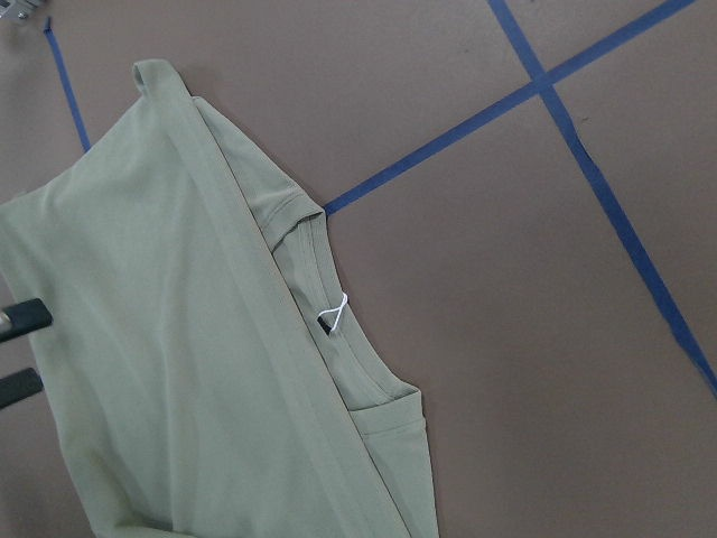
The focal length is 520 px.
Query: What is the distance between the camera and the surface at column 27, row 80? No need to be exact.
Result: 57 centimeters
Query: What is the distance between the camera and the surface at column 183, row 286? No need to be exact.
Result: 47 centimeters
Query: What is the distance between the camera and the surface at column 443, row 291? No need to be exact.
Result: 38 centimeters
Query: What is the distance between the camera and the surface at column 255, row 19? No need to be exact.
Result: 46 centimeters
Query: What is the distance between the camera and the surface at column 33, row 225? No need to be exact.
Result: 55 centimeters
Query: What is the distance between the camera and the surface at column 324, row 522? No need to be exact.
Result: 40 centimeters
